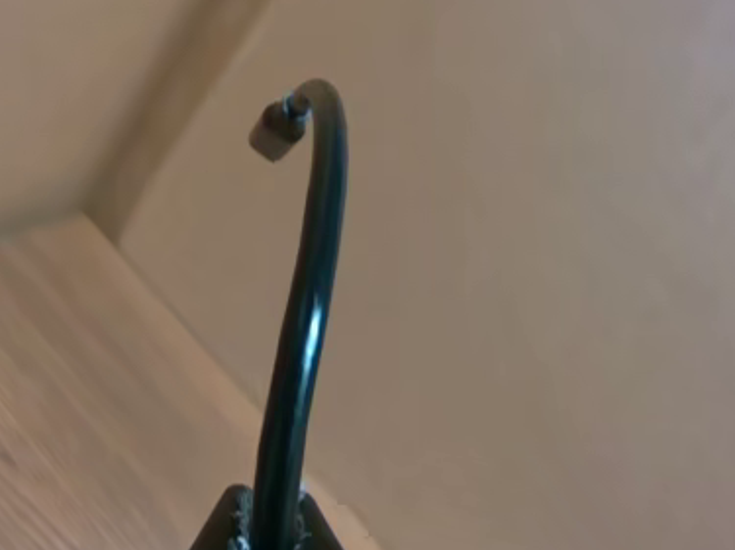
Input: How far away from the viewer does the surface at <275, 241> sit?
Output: Approx. 25in
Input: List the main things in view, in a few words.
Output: dark curved rod, gripper tips, wood-grain surface, plain beige surfaces
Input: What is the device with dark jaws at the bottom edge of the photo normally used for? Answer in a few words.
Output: gripping and holding objects
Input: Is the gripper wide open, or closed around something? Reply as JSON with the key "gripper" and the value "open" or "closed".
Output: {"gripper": "closed"}
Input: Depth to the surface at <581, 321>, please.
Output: Approx. 21in
